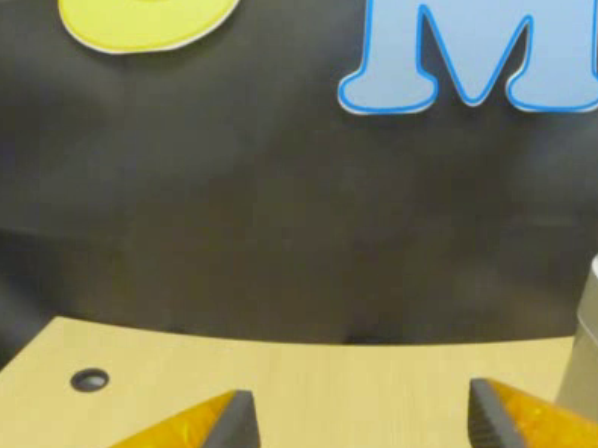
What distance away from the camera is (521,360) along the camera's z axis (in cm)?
64.7

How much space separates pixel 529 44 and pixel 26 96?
681mm

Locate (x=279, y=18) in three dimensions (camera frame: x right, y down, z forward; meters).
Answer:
(-0.029, -0.276, 0.531)

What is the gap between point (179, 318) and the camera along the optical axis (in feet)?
2.324

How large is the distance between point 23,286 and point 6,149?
26.1 centimetres

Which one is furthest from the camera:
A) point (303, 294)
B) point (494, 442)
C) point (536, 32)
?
point (303, 294)

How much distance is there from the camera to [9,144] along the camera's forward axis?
0.620m

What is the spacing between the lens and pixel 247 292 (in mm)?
678

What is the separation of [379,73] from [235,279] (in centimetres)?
36.7

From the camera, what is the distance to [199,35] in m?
0.542

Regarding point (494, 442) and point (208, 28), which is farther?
point (208, 28)

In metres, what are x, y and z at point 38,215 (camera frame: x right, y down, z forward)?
(-0.395, -0.004, 0.660)

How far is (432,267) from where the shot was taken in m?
0.638

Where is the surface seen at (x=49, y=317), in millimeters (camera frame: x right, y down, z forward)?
(-427, 188, 738)

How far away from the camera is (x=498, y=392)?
0.418ft

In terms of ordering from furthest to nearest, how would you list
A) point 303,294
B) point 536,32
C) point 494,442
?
point 303,294 > point 536,32 > point 494,442

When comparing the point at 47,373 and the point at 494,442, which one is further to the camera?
the point at 47,373

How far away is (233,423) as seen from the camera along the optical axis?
0.426 ft

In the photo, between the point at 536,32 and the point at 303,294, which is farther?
the point at 303,294

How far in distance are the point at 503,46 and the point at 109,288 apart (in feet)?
2.199

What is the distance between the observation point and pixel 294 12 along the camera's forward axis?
526 mm

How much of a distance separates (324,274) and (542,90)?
397 millimetres

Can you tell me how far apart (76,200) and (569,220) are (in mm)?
688
